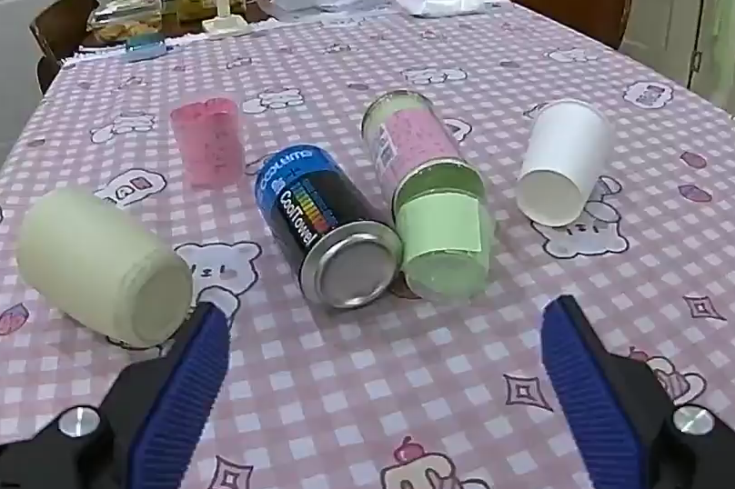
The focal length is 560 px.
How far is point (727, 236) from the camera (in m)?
0.387
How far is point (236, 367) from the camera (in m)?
0.301
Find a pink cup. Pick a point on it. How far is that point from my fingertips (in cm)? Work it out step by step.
Where the fingertips would meet: pixel (382, 310), depth ≈ 13.1 cm
Pink cup: pixel (207, 124), depth ≈ 44.1 cm
Ahead = object depth − fingertip depth = 44.1 − 13.1 = 31.0 cm
Right of the fingertips ≈ -14.2 cm
Down from the fingertips ≈ -6.7 cm
Distance = √(ahead² + right² + down²) = √(31.0² + (-14.2)² + (-6.7)²) = 34.7 cm
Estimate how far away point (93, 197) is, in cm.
32.9
